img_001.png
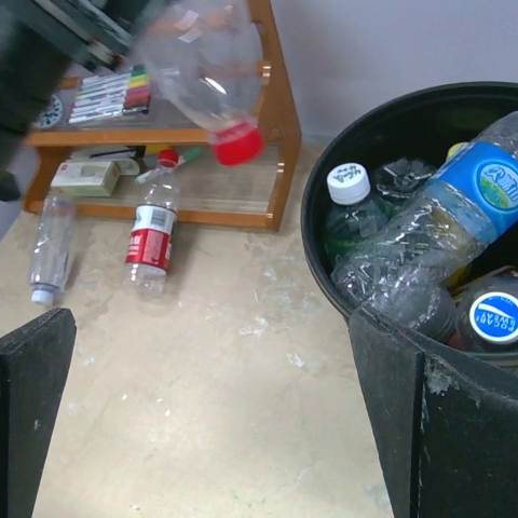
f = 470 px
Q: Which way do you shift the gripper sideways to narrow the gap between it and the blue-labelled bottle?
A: Right.
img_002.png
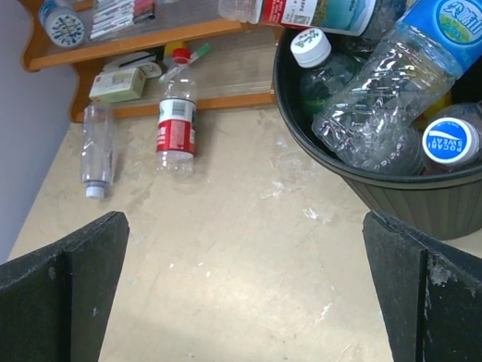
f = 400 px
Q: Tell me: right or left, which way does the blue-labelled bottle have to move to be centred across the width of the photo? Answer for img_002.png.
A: Left.
